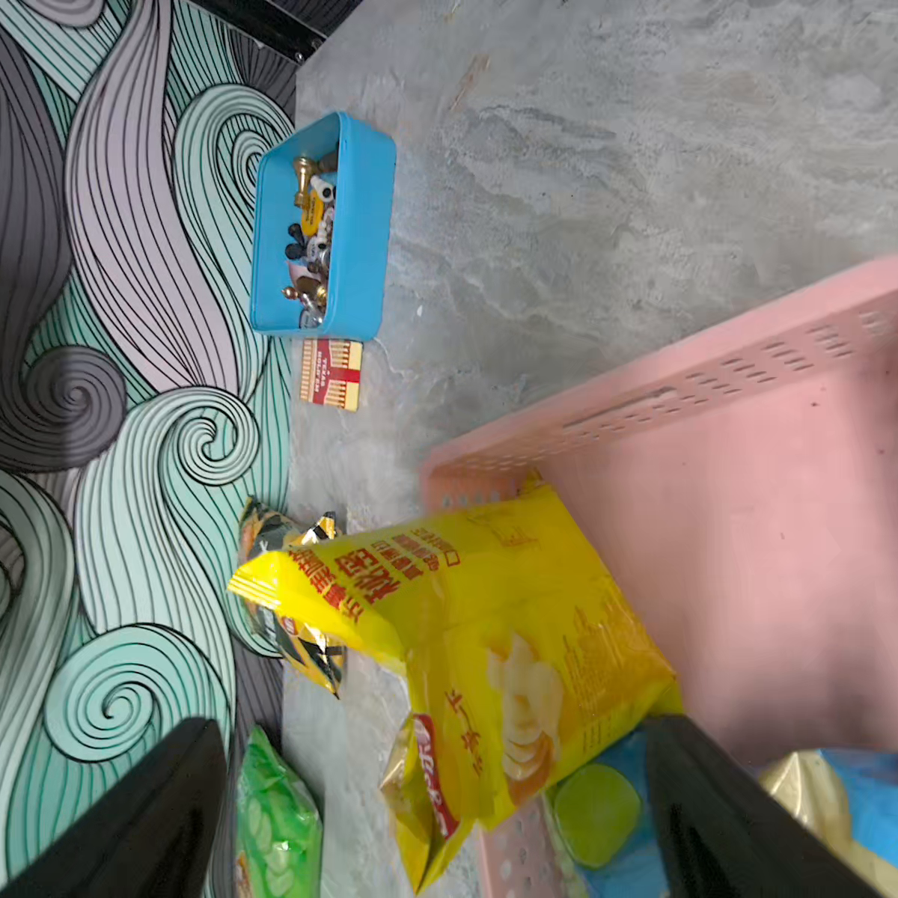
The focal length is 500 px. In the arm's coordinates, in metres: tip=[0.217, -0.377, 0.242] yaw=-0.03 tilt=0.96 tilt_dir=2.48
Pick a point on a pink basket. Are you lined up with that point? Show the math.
Pink basket: pixel (795, 478)
Spot straight below the gripper: (795, 575)
Error right in the image ≈ 0.001 m
Error up in the image ≈ 0.045 m
Image right, in the arm's axes = (cos(yaw), sin(yaw)) = (cos(-0.03), sin(-0.03)) = (1.000, -0.030)
Image up, in the arm's axes = (-sin(yaw), cos(yaw)) = (0.030, 1.000)
Move = error right × image right + error up × image up = 0.001 × (1.000, -0.030) + 0.045 × (0.030, 1.000) = (0.002, 0.045) m
Goal = tip + move = (0.217, -0.377) + (0.002, 0.045) = (0.219, -0.332) m
Length of the move = √(0.002² + 0.045²) = 0.045 m
Lined up (within 0.02 m)? 0.045 ≥ 0.02, so no
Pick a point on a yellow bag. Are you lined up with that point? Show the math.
Yellow bag: pixel (480, 600)
Spot straight below the gripper: (795, 575)
Error right in the image ≈ -0.085 m
Error up in the image ≈ -0.005 m
Image right, in the arm's axes = (cos(yaw), sin(yaw)) = (cos(-0.03), sin(-0.03)) = (1.000, -0.030)
Image up, in the arm's axes = (-sin(yaw), cos(yaw)) = (0.030, 1.000)
Move = error right × image right + error up × image up = -0.085 × (1.000, -0.030) + (-0.005) × (0.030, 1.000) = (-0.085, -0.002) m
Goal = tip + move = (0.217, -0.377) + (-0.085, -0.002) = (0.132, -0.379) m
Length of the move = √((-0.085)² + (-0.002)²) = 0.085 m
Lined up (within 0.02 m)? 0.085 ≥ 0.02, so no
